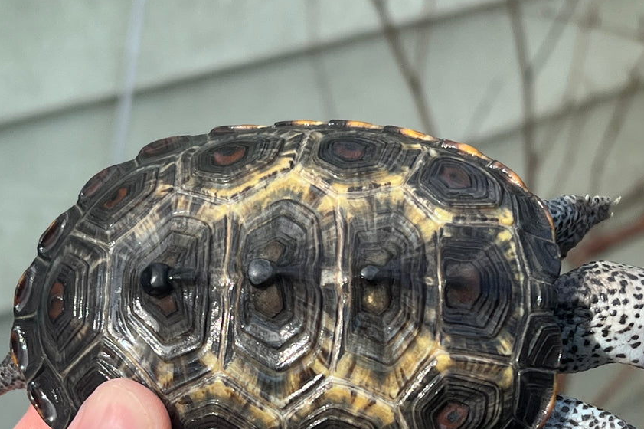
> Distance of the turtle shell at (304, 318) relative to the surface at (328, 5)? No need to be exact.
167 millimeters
> Less than 100 millimeters from the camera: is that where the turtle shell is?
no
> Give me the difference in range between the surface at (328, 5) and the surface at (376, 267), the first being farther. No need to be exact.
128 millimeters
> Please report the distance between the lens and the surface at (338, 318). No need to be exact.
205 millimeters
> Work out how far the surface at (386, 90) is from the surface at (338, 318). No need to be exact.
179 millimeters
> Report the depth value at the surface at (386, 90). No need to be exact.
359 millimeters
